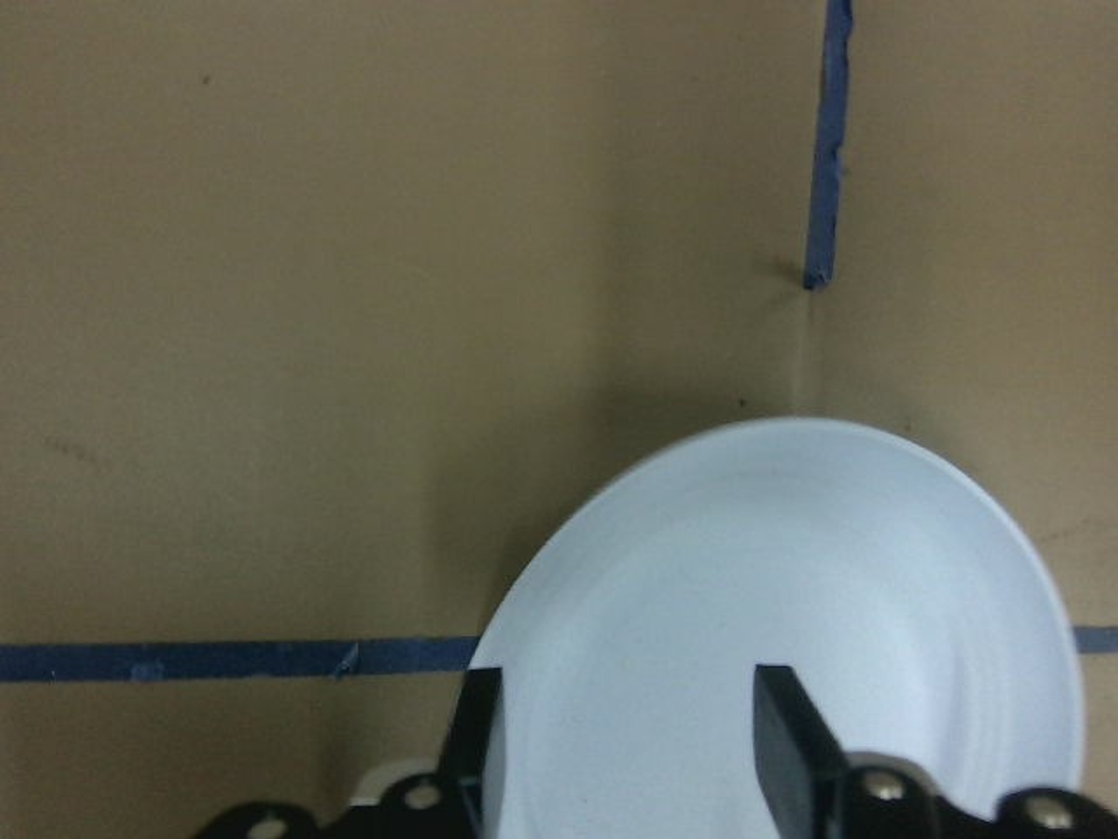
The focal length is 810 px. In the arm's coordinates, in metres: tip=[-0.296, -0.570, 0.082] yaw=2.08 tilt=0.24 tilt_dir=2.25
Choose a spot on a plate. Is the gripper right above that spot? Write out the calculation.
Plate: pixel (816, 546)
Where the gripper would land: (548, 610)
Gap right in the image ≈ 0.089 m
Gap up in the image ≈ 0.011 m
Image right, in the arm's axes = (cos(yaw), sin(yaw)) = (cos(2.08), sin(2.08)) = (-0.487, 0.873)
Image up, in the arm's axes = (-sin(yaw), cos(yaw)) = (-0.873, -0.487)
Move = gap right · image right + gap up · image up = 0.089 · (-0.487, 0.873) + 0.011 · (-0.873, -0.487) = (-0.053, 0.072) m
Goal = tip + move = (-0.296, -0.570) + (-0.053, 0.072) = (-0.349, -0.498) m
Distance to move = √((-0.053)² + 0.072²) = 0.089 m
Lined up (within 0.02 m)? 0.089 ≥ 0.02, so no
